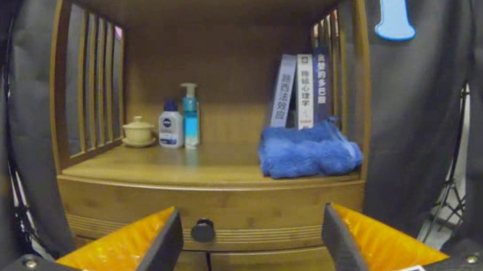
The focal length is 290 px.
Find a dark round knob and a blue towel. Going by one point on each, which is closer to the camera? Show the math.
Dark round knob: at (202, 233), depth ≈ 40.2 cm
Blue towel: at (301, 152), depth ≈ 45.2 cm
Comparison: 40.2 < 45.2
Closer: dark round knob
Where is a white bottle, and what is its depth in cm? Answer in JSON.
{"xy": [171, 134], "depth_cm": 69.1}
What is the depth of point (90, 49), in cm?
59.0
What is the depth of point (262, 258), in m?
0.429
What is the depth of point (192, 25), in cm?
76.8
